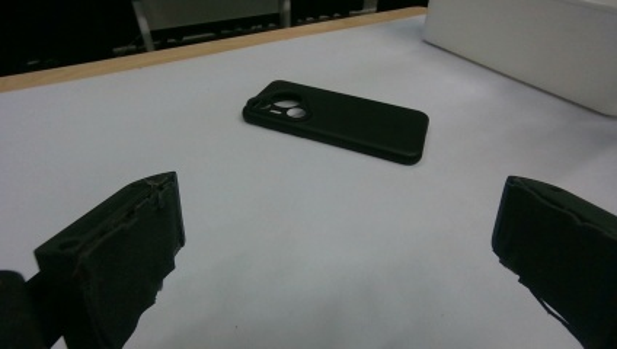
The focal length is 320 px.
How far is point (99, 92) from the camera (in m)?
0.321
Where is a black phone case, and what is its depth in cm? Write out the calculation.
Pixel: (377, 128)
Edge pixels: (254, 98), (423, 140)
Size in pixels = sqrt((423 - 254)^2 + (140 - 98)^2) = 174 px
Real size: about 15.7 cm
Depth = focal length * real size / size in pixels = 320 * 15.7 / 174 = 28.9 cm
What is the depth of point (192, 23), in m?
1.585
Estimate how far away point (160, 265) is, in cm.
8.0
